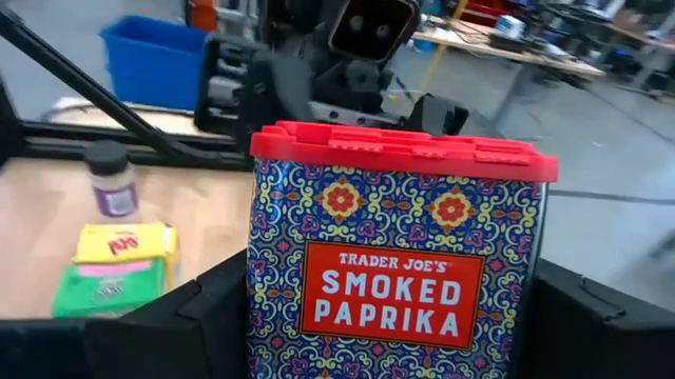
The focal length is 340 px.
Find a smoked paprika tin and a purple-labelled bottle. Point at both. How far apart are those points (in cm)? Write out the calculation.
Smoked paprika tin: at (397, 214), depth ~ 6.7 cm
Purple-labelled bottle: at (107, 154), depth ~ 39.7 cm
Difference across the image ~ 28.8 cm
Depth difference = 39.7 - 6.7 = 33.0 cm
Total distance = sqrt(difference across the image**2 + depth difference**2) = sqrt(28.8**2 + 33.0**2) = 43.8 cm
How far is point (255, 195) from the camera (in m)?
0.070
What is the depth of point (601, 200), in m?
2.597
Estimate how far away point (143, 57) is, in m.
1.824
